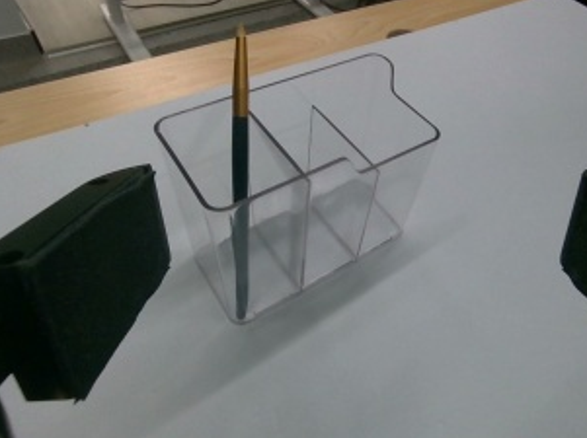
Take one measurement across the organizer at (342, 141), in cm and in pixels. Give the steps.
Physical size ≈ 11.1 cm
Edge pixels: (280, 80), (339, 268)
Size in the image = √((339 - 280)² + (268 - 80)²) = 197 px
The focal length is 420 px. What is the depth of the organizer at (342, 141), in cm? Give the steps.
Depth = focal length × physical size / size in the image = 420 × 11.1 / 197 = 23.7 cm
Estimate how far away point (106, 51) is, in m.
1.44
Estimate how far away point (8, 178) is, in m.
0.28
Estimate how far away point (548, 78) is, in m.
0.43
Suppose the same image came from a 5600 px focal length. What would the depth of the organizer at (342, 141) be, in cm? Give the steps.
Depth = focal length × physical size / size in the image = 5600 × 11.1 / 197 = 315.5 cm
